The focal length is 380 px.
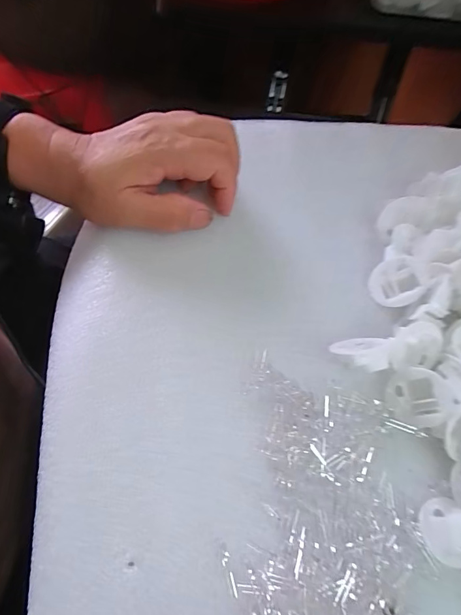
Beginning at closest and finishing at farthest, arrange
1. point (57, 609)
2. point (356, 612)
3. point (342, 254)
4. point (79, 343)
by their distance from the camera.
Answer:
point (57, 609) < point (356, 612) < point (79, 343) < point (342, 254)

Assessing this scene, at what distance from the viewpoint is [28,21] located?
657mm

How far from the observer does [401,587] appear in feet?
0.611

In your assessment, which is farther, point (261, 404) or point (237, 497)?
point (261, 404)

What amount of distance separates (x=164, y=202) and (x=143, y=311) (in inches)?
2.85

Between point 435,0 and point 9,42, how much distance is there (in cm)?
66.5

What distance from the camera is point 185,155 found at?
0.250 meters

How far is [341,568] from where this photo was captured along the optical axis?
184 millimetres

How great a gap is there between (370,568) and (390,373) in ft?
0.349

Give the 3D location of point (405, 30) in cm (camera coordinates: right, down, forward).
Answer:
(17.0, -27.9, 47.9)

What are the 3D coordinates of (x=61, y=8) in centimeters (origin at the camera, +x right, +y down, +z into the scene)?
(-29.2, -48.3, 65.6)

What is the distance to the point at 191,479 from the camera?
193 millimetres

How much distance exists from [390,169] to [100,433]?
0.967 feet

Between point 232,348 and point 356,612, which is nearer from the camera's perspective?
point 356,612

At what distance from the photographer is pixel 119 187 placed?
0.242 m

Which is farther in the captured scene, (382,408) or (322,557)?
(382,408)

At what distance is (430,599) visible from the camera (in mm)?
189

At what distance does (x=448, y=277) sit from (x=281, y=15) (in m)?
0.423

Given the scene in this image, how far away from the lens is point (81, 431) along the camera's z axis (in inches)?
7.49

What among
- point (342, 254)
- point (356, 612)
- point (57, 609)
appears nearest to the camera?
point (57, 609)

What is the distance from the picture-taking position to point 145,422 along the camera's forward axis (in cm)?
20.2

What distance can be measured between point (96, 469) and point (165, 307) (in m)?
0.106

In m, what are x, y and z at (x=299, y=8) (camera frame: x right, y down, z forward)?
(0.067, -0.332, 0.508)
